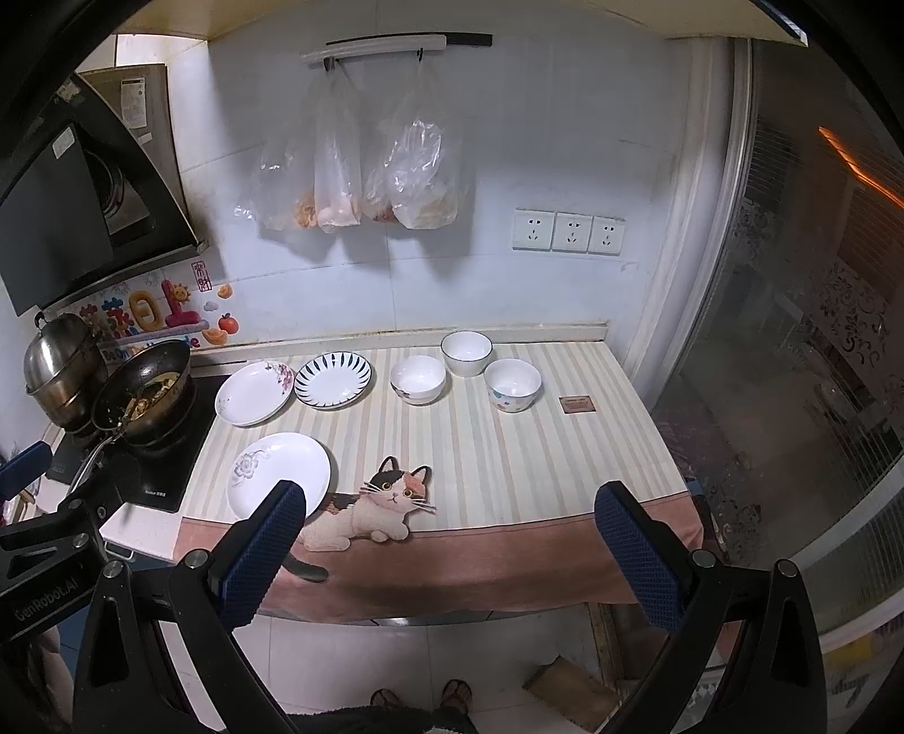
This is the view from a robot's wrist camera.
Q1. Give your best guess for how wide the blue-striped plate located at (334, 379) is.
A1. 0.18 m

